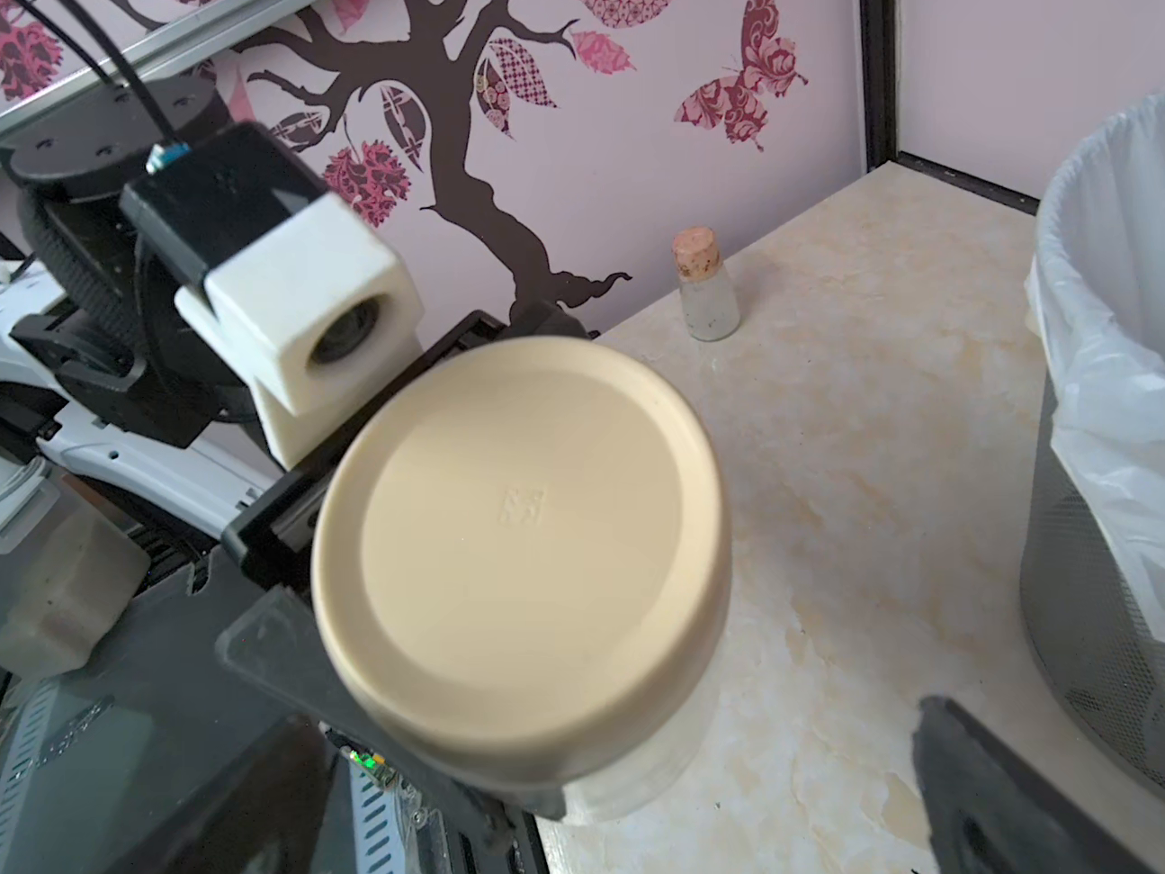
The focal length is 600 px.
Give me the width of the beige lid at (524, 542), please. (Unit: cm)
8.1 cm
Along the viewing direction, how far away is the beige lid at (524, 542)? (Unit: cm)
11.5 cm
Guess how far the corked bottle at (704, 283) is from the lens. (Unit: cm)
65.6 cm
